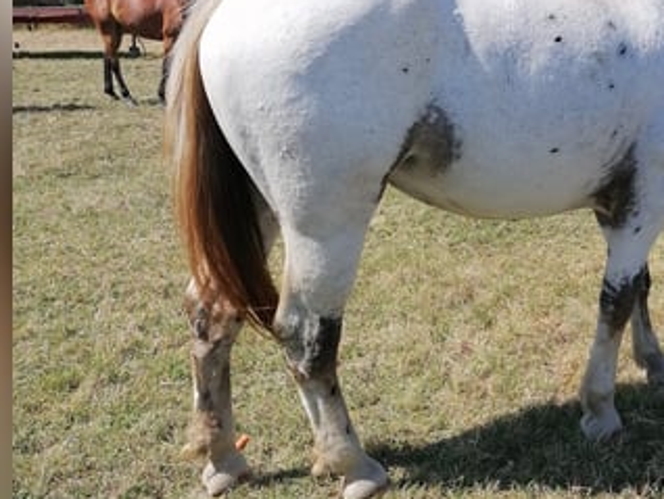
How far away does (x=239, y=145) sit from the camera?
8.56ft

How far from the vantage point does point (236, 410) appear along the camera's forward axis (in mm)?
3622

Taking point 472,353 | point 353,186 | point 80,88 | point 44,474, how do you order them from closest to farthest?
point 353,186 → point 44,474 → point 472,353 → point 80,88

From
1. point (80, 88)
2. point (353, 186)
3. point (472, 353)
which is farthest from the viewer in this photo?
point (80, 88)

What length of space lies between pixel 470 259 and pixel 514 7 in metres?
2.73

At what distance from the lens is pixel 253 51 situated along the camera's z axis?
2450mm

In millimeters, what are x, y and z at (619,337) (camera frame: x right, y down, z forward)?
(1168, 355, 3084)

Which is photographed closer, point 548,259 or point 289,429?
point 289,429

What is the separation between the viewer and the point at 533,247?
5.34 meters

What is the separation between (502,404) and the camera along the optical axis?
3518mm

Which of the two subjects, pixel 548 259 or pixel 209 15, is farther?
pixel 548 259

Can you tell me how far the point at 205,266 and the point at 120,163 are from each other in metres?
5.37

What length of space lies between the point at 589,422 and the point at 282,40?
195 centimetres

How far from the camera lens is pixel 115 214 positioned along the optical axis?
6.39 m

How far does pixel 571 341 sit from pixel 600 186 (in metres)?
1.37

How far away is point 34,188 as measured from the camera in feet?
23.2

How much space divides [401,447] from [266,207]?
112 cm

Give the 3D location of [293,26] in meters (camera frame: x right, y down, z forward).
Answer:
(-0.11, -0.68, 2.41)

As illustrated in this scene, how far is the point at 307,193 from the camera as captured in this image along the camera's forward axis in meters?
2.53

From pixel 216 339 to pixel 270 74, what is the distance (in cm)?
106

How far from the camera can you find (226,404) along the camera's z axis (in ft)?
10.0

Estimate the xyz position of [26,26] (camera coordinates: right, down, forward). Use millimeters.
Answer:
(-6652, -5033, 18762)
